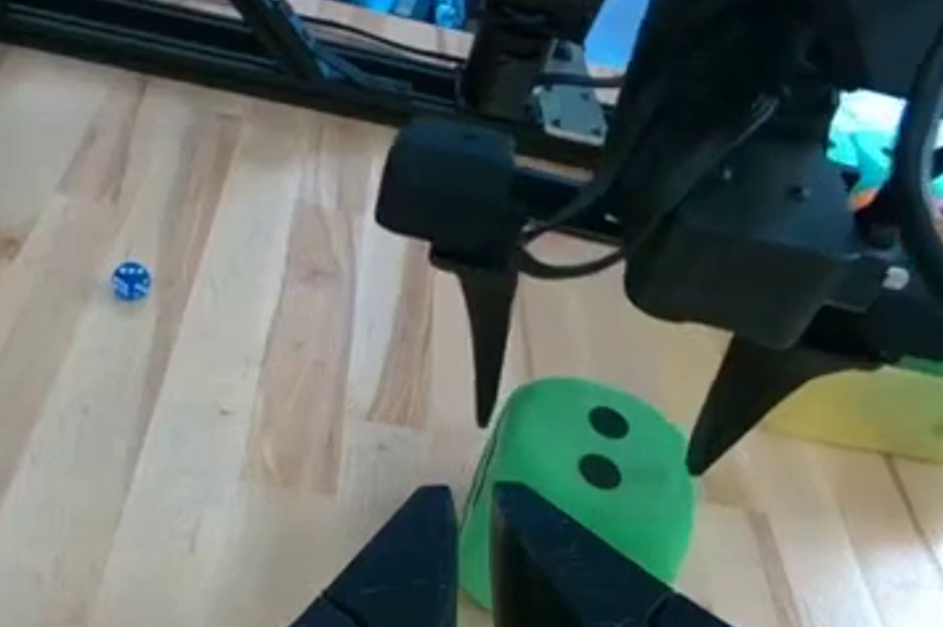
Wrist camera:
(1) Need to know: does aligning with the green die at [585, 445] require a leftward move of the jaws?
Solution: nope
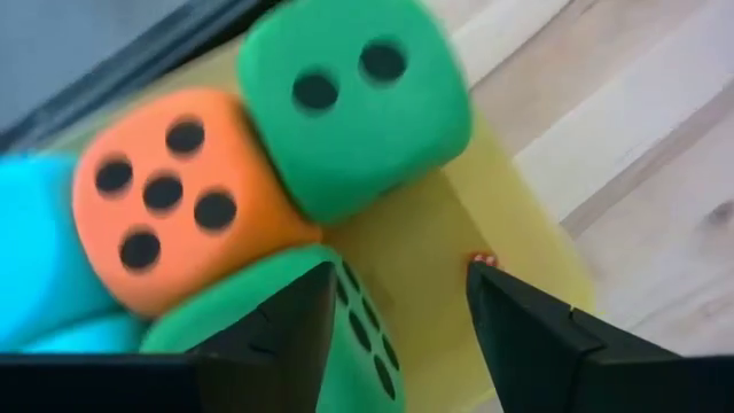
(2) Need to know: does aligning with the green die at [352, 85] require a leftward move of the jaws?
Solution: yep
